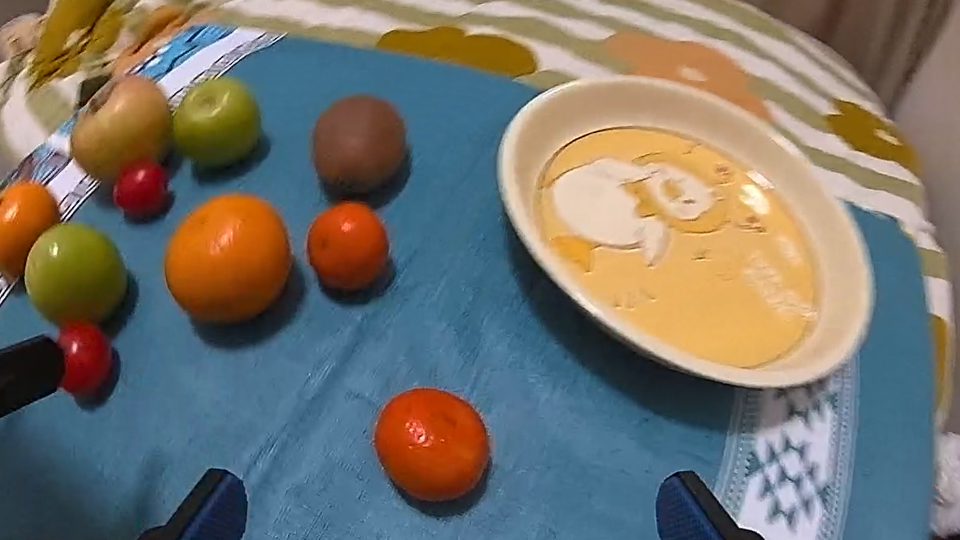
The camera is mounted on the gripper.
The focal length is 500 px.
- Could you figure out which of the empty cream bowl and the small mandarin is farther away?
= empty cream bowl
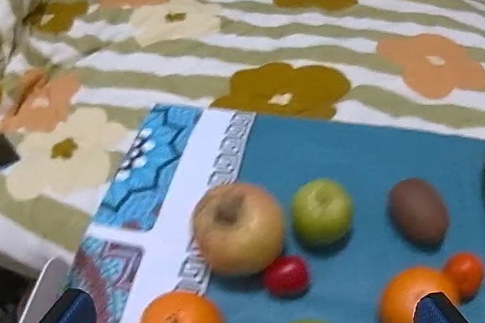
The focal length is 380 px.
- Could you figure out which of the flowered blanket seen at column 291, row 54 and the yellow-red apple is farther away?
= flowered blanket
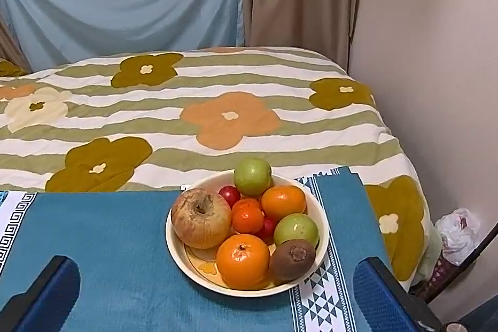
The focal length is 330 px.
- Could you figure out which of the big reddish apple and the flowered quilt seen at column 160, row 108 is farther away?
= flowered quilt
